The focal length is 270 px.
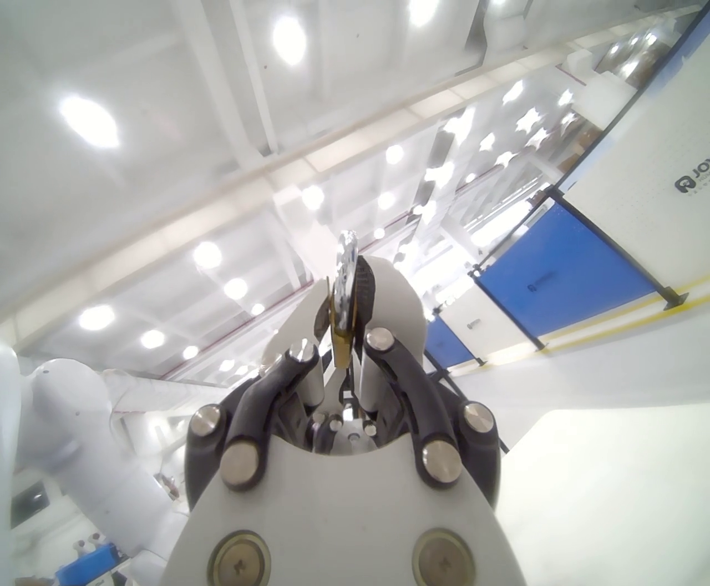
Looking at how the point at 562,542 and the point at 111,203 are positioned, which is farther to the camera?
the point at 111,203

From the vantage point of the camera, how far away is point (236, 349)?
19.474 feet

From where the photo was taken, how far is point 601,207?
1.720m

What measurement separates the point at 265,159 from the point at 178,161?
1.010 metres

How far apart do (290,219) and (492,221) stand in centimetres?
498.3

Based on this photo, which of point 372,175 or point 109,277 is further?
point 372,175

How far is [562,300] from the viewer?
7.767 ft

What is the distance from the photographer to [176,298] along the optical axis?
407.5cm

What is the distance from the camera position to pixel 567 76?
4.507 m

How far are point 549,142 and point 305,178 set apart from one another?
5974 mm

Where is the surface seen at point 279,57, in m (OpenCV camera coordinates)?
(-0.743, -2.315, 2.718)

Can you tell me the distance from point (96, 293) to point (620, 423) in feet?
13.090

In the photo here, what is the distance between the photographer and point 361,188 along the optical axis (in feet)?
15.236

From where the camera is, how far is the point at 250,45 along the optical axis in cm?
240.8

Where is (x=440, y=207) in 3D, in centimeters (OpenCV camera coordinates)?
(195.9, -156.4, 582.8)

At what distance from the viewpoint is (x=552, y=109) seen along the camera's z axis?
521.0 centimetres

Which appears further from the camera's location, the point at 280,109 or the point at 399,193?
the point at 399,193

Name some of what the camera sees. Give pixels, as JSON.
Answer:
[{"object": "silver shackle", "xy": [346, 258]}]
